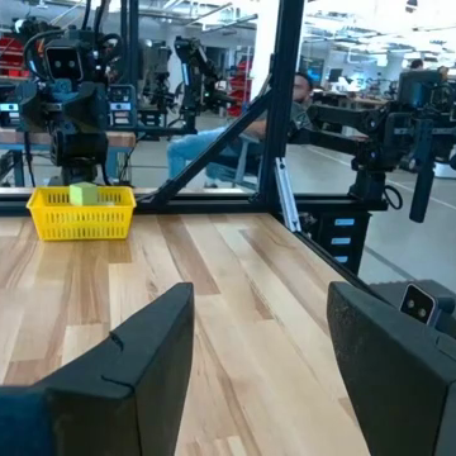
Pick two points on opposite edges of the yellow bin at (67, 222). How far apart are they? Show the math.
Actual size ≈ 14.1 cm
Edge pixels: (32, 214), (132, 212)
Size in pixels = sqrt((132 - 32)^2 + (214 - 212)^2) = 100 px
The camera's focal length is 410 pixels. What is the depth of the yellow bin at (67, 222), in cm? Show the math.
Depth = focal length * actual size / size in pixels = 410 * 14.1 / 100 = 57.8 cm
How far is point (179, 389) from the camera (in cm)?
8.5
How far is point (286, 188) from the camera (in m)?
0.789
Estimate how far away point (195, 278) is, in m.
0.541
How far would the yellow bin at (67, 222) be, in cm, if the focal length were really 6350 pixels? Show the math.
Depth = focal length * actual size / size in pixels = 6350 * 14.1 / 100 = 895.4 cm
